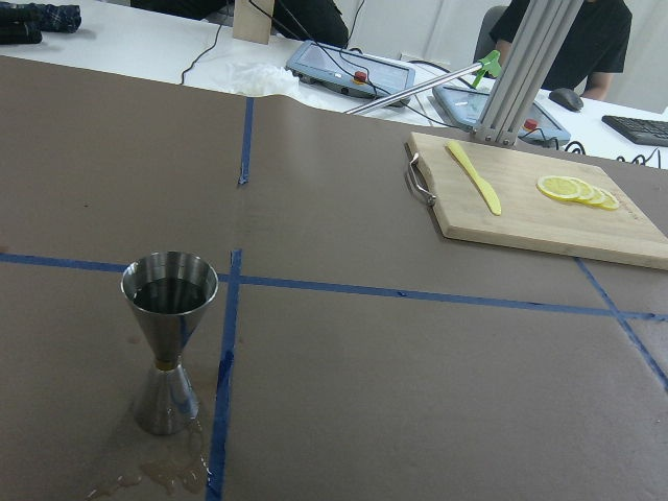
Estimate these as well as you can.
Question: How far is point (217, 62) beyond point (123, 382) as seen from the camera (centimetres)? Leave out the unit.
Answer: 75.8

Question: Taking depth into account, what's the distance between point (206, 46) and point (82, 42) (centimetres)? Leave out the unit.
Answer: 26.5

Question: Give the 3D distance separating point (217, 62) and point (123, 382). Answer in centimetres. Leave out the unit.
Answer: 92.5

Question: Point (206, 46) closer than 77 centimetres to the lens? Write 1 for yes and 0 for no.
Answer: 0

